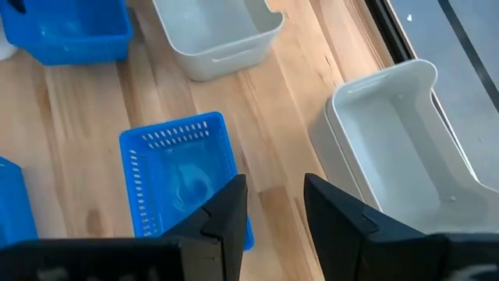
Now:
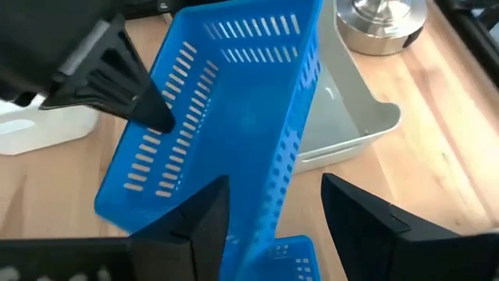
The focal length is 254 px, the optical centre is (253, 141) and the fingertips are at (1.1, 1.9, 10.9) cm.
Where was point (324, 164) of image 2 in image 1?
[235, 68]
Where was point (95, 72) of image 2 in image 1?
out of view
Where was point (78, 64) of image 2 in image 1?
out of view
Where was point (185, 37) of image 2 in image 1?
out of view
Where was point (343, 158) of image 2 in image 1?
[250, 62]
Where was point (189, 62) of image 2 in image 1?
out of view
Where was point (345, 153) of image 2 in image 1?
[250, 56]
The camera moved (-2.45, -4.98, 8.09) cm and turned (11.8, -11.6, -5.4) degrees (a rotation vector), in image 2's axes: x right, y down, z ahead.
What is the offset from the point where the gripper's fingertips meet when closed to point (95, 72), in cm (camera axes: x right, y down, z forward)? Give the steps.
Match in image 1: out of view, so can't triangulate
Depth by eye ≈ 14.2 cm
Right of the camera = (x - centre x) × depth / focal length = (95 - 253) × 14.2 / 254 = -8.8 cm
Down from the camera = (y - centre y) × depth / focal length = (72 - 141) × 14.2 / 254 = -3.9 cm
Offset = (right, down, depth) - fingertips = (-8.8, -3.9, 14.2) - (1.1, 1.9, 10.9) = (-9.9, -5.8, 3.3) cm
Would closing now pinch that exact spot? no
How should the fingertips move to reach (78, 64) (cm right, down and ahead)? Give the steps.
Match in image 1: out of view, so can't triangulate
Depth by eye ≈ 12.6 cm
Right of the camera = (x - centre x) × depth / focal length = (78 - 253) × 12.6 / 254 = -8.7 cm
Down from the camera = (y - centre y) × depth / focal length = (64 - 141) × 12.6 / 254 = -3.8 cm
Offset = (right, down, depth) - fingertips = (-8.7, -3.8, 12.6) - (1.1, 1.9, 10.9) = (-9.8, -5.7, 1.7) cm
Would closing now pinch that exact spot? no
